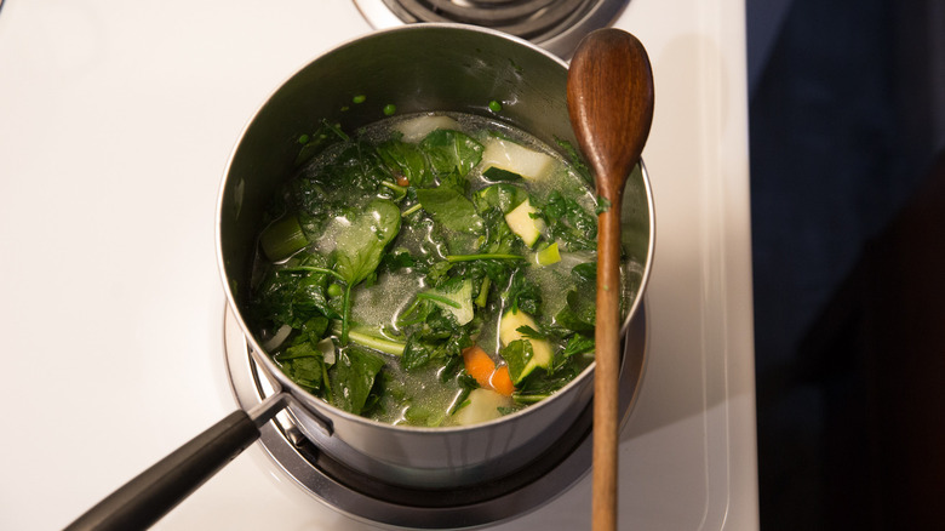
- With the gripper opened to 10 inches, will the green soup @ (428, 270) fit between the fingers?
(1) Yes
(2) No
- (1) Yes
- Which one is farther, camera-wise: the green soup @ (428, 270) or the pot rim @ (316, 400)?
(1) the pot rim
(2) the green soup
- (2) the green soup
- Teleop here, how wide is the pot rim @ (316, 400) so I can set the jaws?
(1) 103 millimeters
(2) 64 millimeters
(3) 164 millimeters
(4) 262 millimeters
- (3) 164 millimeters
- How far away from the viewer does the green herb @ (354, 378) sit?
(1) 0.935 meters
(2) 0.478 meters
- (2) 0.478 meters
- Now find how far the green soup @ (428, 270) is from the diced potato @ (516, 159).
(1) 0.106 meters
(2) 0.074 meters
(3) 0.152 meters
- (2) 0.074 meters
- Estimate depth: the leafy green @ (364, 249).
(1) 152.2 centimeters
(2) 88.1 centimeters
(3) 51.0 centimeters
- (3) 51.0 centimeters
